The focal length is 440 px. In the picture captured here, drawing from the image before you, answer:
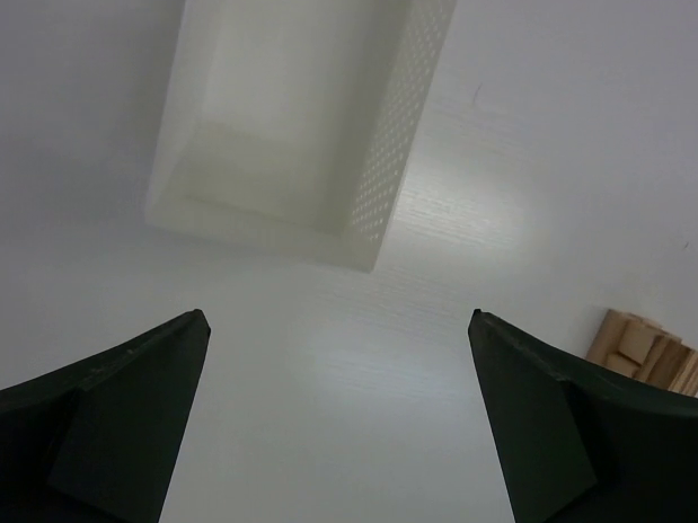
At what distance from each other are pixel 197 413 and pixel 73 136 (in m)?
0.22

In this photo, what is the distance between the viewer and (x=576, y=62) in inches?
13.01

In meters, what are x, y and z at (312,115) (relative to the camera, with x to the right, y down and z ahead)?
(-0.025, -0.101, 0.306)

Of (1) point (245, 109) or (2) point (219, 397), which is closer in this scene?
(1) point (245, 109)

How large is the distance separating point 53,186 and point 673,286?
0.51 m

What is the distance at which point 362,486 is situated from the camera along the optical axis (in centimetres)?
39.4

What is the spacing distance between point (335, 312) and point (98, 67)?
0.750 feet

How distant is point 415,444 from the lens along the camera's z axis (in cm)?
39.2

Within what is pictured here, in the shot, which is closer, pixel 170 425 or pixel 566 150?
pixel 170 425

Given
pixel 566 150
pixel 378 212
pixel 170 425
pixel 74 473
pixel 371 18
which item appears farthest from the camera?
pixel 566 150

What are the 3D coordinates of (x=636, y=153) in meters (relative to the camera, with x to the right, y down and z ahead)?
(0.238, -0.089, 0.359)

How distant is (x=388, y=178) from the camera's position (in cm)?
26.1

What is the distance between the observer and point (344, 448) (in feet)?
1.25

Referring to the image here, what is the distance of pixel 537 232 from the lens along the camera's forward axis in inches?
14.20

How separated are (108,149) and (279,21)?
139 millimetres

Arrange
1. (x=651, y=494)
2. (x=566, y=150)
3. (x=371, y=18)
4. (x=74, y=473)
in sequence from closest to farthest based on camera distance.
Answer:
(x=651, y=494) < (x=74, y=473) < (x=371, y=18) < (x=566, y=150)

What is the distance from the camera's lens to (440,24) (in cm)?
30.4

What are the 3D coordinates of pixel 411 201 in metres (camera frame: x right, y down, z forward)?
(0.047, -0.046, 0.334)

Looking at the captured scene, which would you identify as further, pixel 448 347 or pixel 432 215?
pixel 448 347

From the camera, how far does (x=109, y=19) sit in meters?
0.27

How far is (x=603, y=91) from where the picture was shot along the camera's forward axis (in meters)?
0.34

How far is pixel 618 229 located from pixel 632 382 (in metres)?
0.35

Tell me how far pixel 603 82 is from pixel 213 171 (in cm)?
30.3
